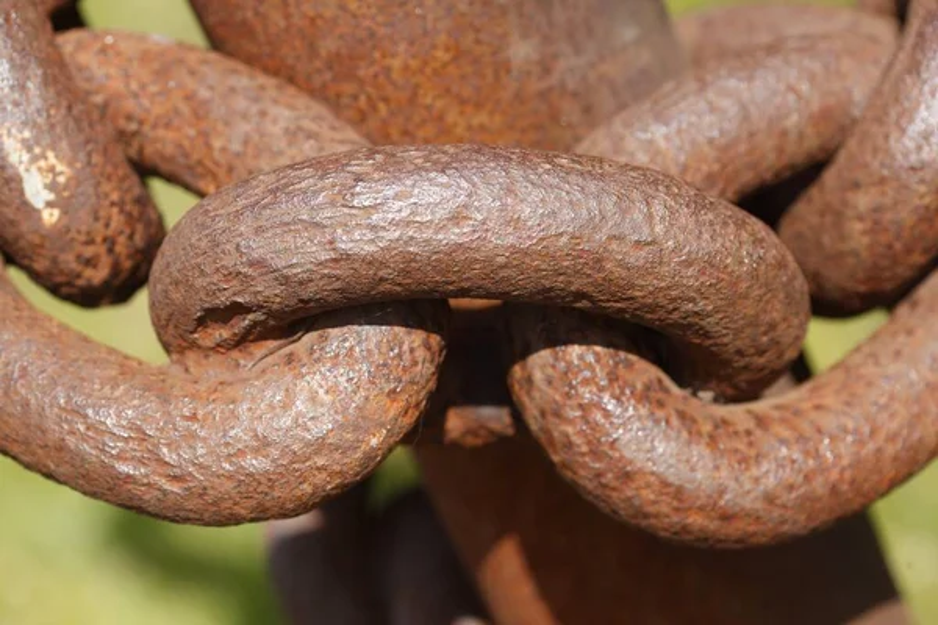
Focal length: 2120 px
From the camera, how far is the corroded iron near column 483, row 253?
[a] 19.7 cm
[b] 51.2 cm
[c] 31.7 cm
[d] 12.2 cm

[b] 51.2 cm

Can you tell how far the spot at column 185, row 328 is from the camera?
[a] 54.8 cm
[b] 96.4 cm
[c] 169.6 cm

[a] 54.8 cm

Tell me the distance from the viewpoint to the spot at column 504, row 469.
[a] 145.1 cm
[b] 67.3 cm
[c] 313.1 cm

[b] 67.3 cm

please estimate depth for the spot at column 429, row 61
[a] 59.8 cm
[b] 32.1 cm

[a] 59.8 cm

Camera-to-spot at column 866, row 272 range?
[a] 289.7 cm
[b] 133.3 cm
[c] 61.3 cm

[c] 61.3 cm

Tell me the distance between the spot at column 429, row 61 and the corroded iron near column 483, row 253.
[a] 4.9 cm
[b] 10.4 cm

[b] 10.4 cm

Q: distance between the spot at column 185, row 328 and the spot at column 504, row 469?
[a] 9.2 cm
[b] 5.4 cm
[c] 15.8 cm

[c] 15.8 cm

